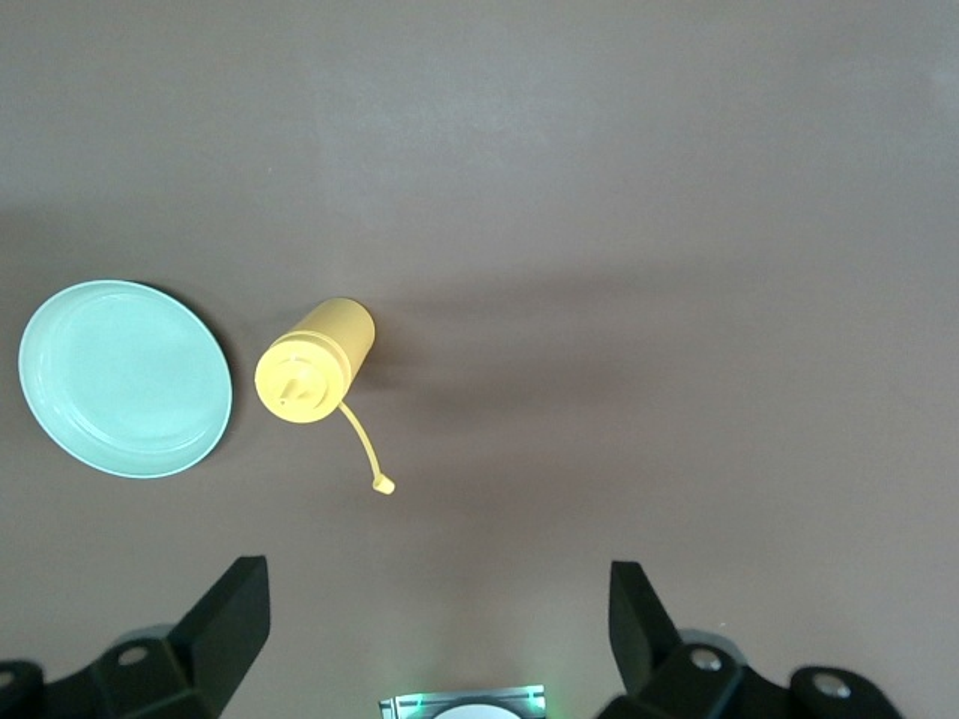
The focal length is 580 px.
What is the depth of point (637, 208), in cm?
53.1
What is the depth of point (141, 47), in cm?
49.0
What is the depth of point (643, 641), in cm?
11.6
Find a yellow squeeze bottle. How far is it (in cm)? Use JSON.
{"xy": [307, 370], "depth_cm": 39.9}
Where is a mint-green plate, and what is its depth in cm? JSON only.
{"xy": [125, 373], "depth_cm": 56.5}
